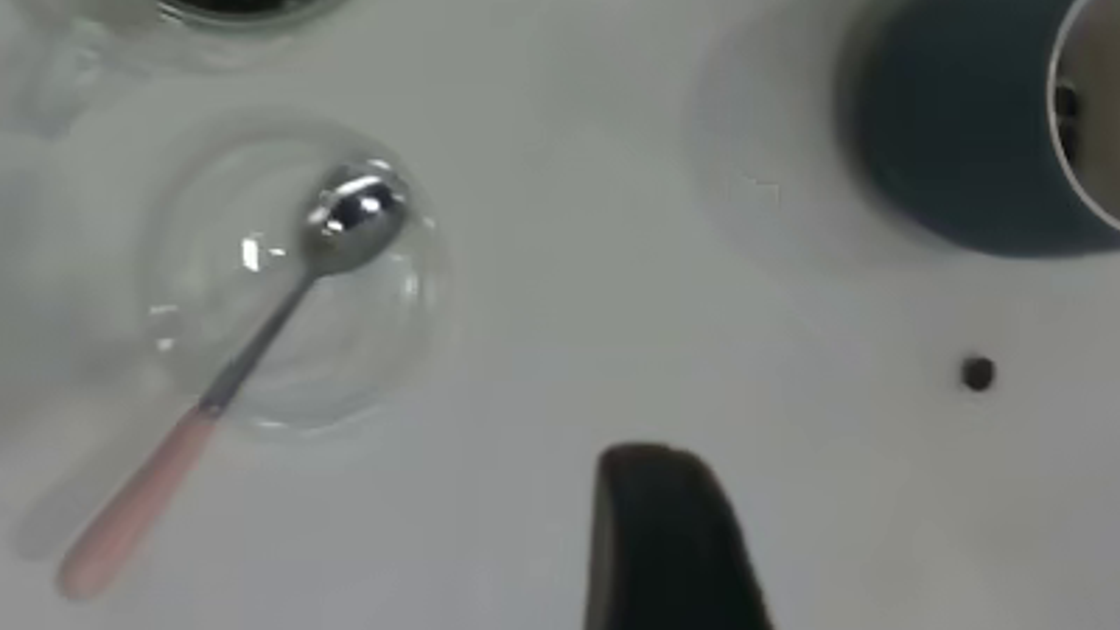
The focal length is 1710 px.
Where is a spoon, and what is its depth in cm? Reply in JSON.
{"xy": [357, 214], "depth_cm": 50.2}
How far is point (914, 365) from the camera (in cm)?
55.6
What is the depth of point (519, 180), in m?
0.518
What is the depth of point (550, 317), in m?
0.520
